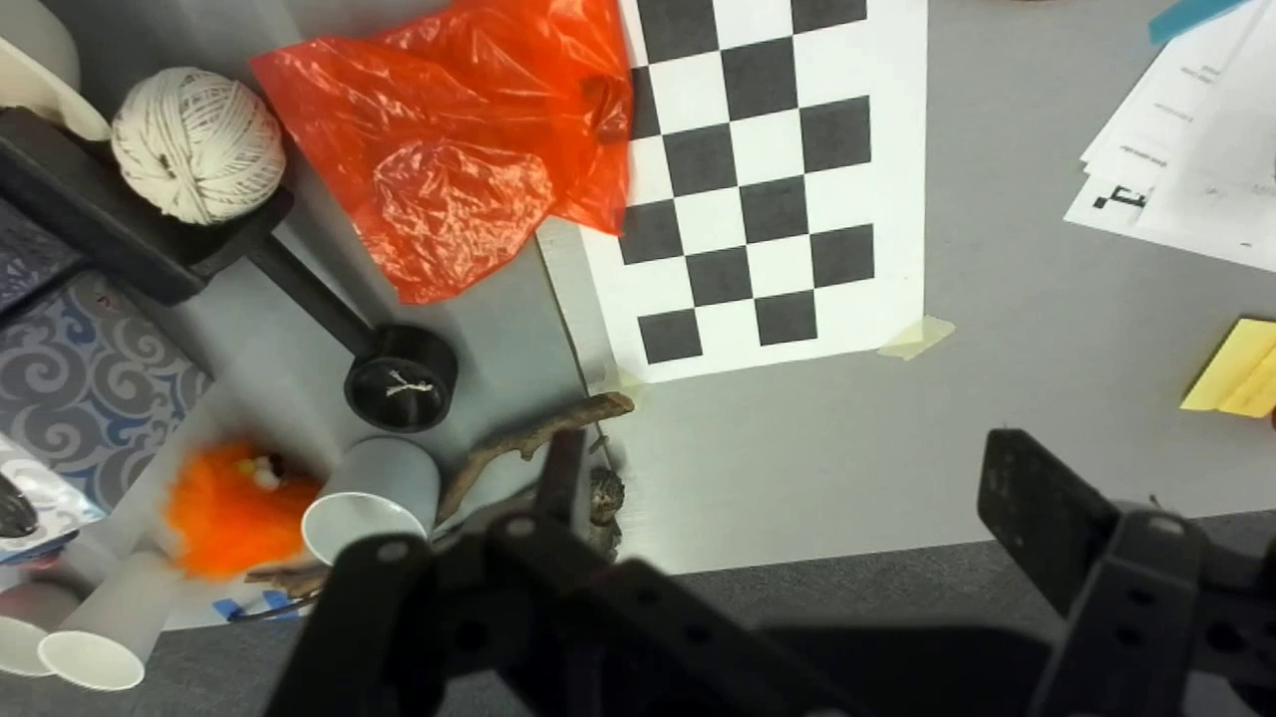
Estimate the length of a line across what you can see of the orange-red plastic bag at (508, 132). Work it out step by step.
True size: about 18.0 cm
Edge pixels: (326, 183), (632, 99)
Apparent size = sqrt((632 - 326)^2 + (183 - 99)^2) = 317 px
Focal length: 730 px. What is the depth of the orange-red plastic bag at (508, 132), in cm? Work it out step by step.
Depth = focal length * true size / apparent size = 730 * 18.0 / 317 = 41.5 cm
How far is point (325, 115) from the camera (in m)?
0.391
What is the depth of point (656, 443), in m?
0.566
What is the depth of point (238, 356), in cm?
51.7
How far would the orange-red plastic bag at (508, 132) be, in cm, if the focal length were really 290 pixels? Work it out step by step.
Depth = focal length * true size / apparent size = 290 * 18.0 / 317 = 16.5 cm
